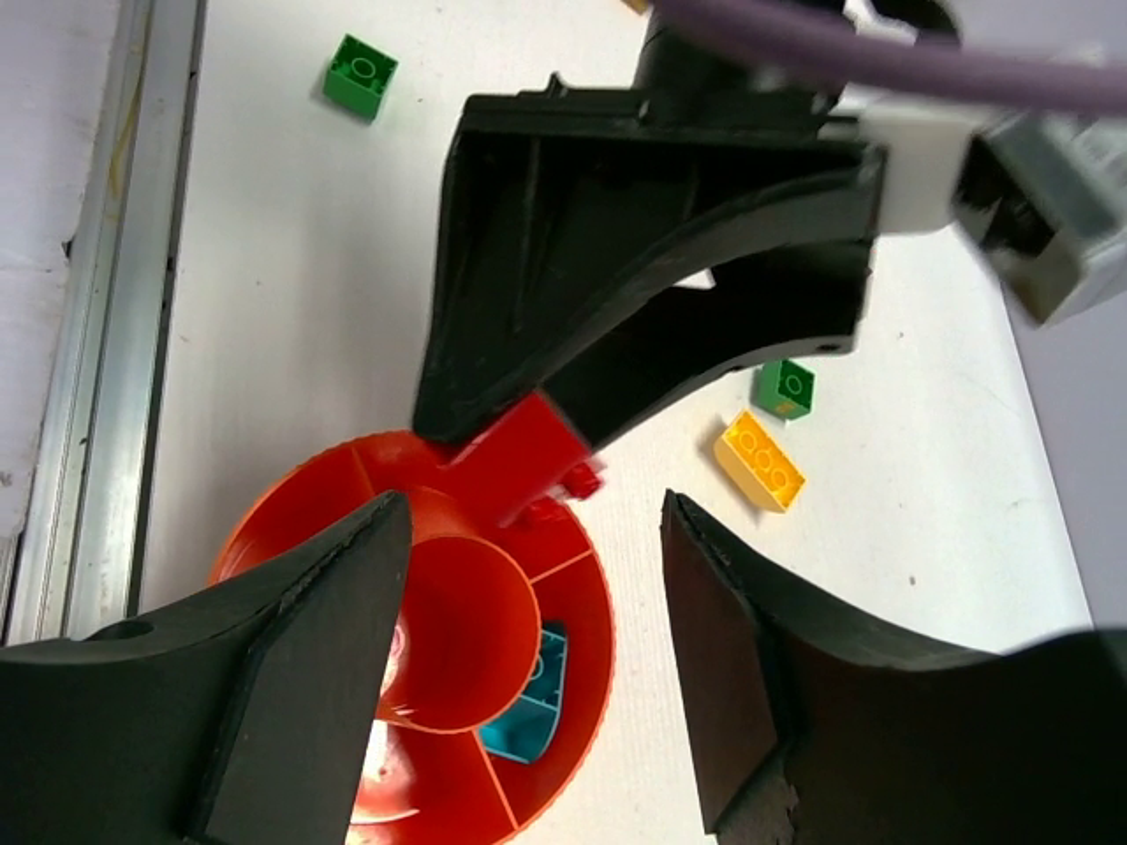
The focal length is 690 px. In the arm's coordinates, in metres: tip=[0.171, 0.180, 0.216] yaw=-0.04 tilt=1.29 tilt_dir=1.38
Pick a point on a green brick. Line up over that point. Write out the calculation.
Green brick: pixel (358, 74)
Spot straight below the gripper: (345, 608)
Error right in the picture ≈ -0.033 m
Error up in the picture ≈ 0.287 m
Picture right, in the arm's axes = (cos(yaw), sin(yaw)) = (cos(-0.04), sin(-0.04)) = (0.999, -0.040)
Picture up, in the arm's axes = (-sin(yaw), cos(yaw)) = (0.040, 0.999)
Move = error right × picture right + error up × picture up = -0.033 × (0.999, -0.040) + 0.287 × (0.040, 0.999) = (-0.021, 0.288) m
Goal = tip + move = (0.171, 0.180) + (-0.021, 0.288) = (0.150, 0.468) m
Distance to move = √((-0.021)² + 0.288²) = 0.289 m
Lined up before the move (within 0.02 m)? 0.289 ≥ 0.02, so no
